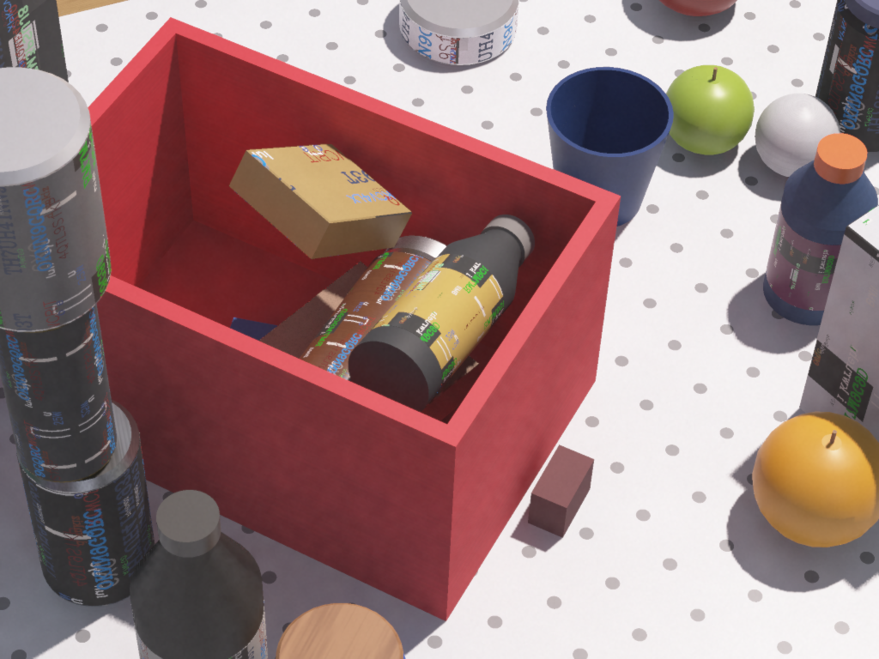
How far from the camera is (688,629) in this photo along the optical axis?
3.993 feet

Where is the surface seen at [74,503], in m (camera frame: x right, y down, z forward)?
(-0.195, 0.093, 1.131)

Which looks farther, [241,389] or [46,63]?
[46,63]

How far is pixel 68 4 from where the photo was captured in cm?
258.6

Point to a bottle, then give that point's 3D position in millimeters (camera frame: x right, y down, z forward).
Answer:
(815,227), at (229, -62, 1294)

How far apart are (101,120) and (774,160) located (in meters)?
0.459

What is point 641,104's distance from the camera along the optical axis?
4.584 ft

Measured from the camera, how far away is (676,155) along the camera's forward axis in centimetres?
145.5

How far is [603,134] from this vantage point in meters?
1.425

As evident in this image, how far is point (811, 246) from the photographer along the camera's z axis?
130.7 cm

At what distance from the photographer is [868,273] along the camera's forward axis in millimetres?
1195

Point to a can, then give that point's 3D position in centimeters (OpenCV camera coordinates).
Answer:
(59, 399), at (-19.0, 3.5, 106.3)

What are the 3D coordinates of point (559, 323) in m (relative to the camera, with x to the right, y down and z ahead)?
(0.067, -0.004, 1.183)

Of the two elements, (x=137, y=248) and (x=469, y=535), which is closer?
(x=469, y=535)

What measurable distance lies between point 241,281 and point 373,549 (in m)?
0.249

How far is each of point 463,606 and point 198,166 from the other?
1.116 feet

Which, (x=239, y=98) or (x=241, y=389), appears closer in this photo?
(x=241, y=389)

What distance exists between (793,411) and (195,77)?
1.386 feet

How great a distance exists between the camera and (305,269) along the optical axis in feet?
4.521
